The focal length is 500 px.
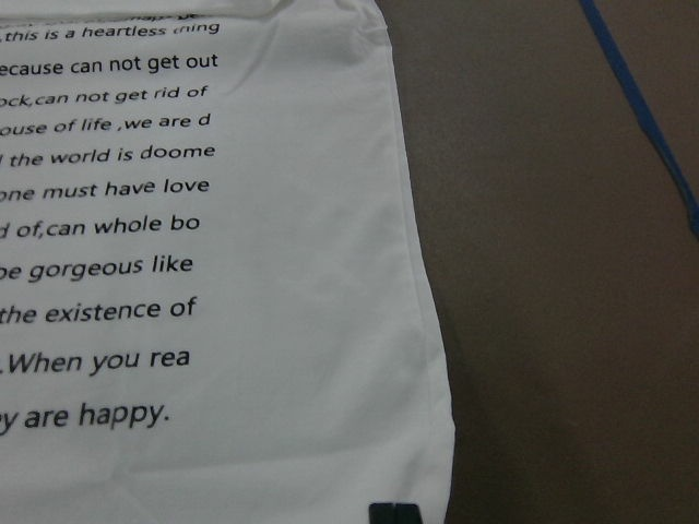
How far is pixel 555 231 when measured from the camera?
0.809 ft

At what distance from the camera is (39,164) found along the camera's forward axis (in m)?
0.265

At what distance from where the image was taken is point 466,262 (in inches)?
9.41

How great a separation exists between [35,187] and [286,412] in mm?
176

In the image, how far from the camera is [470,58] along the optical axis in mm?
306

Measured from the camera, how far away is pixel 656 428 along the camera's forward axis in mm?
202

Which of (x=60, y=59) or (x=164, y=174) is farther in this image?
(x=60, y=59)

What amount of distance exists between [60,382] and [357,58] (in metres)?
0.232

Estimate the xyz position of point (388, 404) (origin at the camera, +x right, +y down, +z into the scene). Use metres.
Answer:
(0.015, 0.059, 0.206)

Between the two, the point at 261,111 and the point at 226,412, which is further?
the point at 261,111

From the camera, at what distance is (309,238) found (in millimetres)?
245

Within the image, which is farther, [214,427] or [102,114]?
[102,114]

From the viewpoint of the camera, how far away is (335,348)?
21.8cm

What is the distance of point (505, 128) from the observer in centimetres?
27.9

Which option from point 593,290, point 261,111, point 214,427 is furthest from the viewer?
point 261,111

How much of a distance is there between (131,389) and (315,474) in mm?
84

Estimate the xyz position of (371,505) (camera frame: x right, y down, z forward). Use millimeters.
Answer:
(7, 86, 176)

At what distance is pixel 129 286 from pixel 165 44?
159mm

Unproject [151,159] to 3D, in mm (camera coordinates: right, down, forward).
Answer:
(-106, -53, 267)

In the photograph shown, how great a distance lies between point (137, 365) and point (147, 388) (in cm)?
1.2

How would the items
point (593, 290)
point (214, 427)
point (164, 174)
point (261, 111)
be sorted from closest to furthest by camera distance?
point (214, 427), point (593, 290), point (164, 174), point (261, 111)

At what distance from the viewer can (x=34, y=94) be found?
0.951 ft

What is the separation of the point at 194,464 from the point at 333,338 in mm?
74
